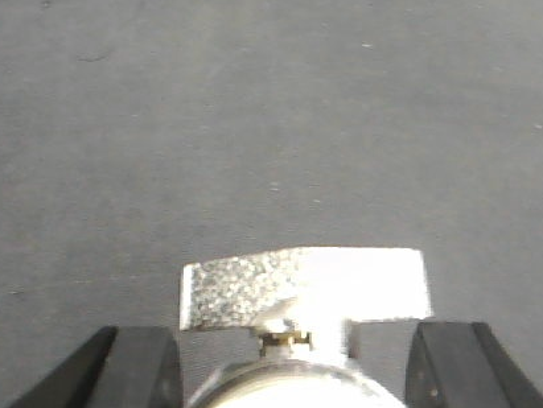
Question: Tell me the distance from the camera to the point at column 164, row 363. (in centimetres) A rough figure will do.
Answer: About 11cm.

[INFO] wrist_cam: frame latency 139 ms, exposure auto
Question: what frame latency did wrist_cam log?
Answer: The log shows a frame latency of 139 ms.

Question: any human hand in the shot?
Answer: No, no hand visible

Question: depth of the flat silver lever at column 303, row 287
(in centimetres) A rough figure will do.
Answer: About 13cm.

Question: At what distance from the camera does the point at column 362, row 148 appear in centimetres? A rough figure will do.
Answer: About 55cm.

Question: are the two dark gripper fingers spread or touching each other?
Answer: The two fingers are spread apart.

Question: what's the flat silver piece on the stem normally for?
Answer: Turning by hand, like a valve handle

